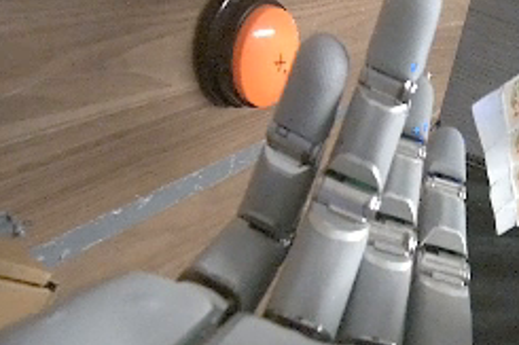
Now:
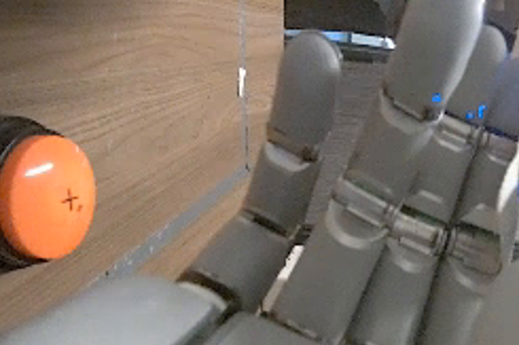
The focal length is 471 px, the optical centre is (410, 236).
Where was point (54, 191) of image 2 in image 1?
[270, 53]
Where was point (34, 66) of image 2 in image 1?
out of view
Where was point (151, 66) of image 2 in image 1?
out of view
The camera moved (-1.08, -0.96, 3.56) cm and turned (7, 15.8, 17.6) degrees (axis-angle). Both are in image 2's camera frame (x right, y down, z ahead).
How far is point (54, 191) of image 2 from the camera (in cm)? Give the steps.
Same point in image 1: (270, 53)
Lens distortion: small, but non-square pixels can throw off triangulation
Depth by eye ≈ 28.7 cm
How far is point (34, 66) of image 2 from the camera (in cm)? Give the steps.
Same point in image 1: out of view, so can't triangulate
Depth by eye ≈ 31.1 cm
